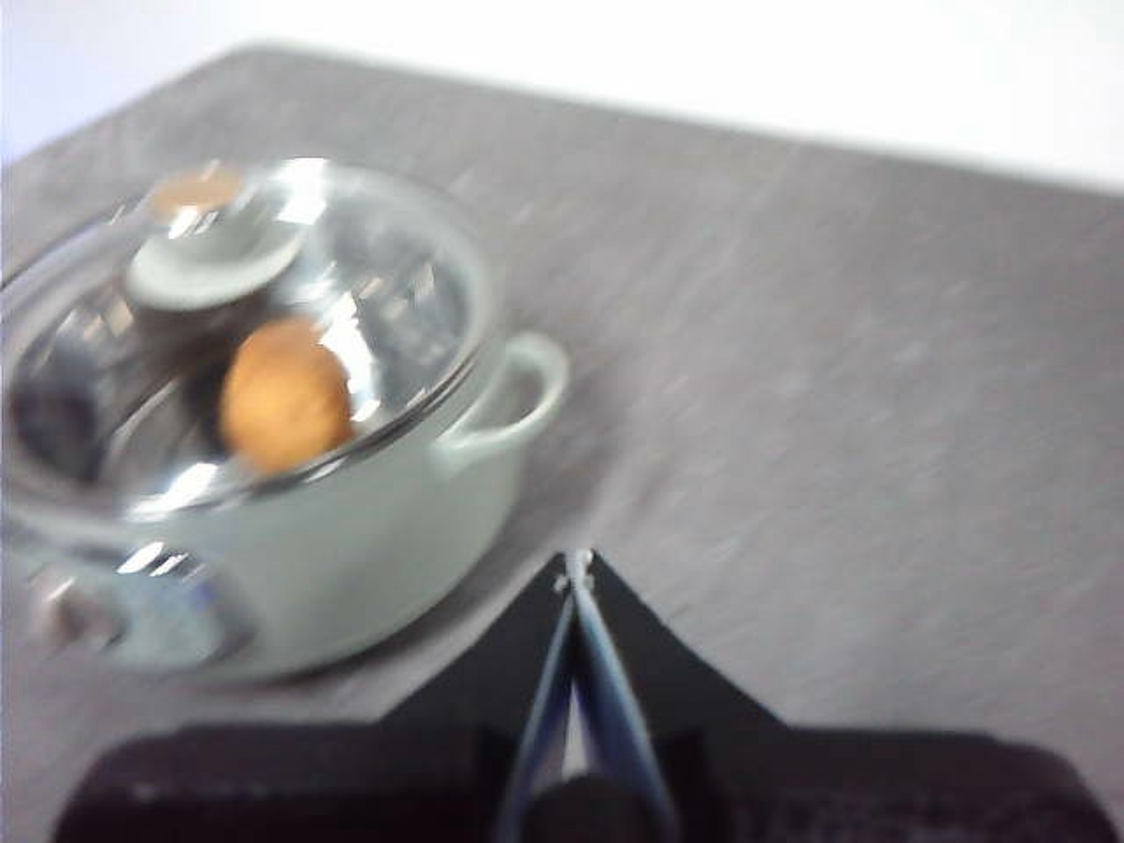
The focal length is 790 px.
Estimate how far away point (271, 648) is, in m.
0.340
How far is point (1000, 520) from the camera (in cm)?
42.8
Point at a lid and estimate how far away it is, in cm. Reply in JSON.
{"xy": [127, 324], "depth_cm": 41.4}
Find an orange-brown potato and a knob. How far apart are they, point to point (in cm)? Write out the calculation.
Orange-brown potato: at (287, 404), depth ≈ 37.4 cm
Knob: at (67, 613), depth ≈ 30.5 cm
Difference across the image ≈ 10.0 cm
Depth difference = 37.4 - 30.5 = 6.9 cm
Distance = sqrt(difference across the image^2 + depth difference^2) = sqrt(10.0^2 + 6.9^2) = 12.1 cm
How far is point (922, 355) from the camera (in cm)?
52.5
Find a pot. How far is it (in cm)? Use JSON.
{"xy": [165, 557], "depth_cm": 29.3}
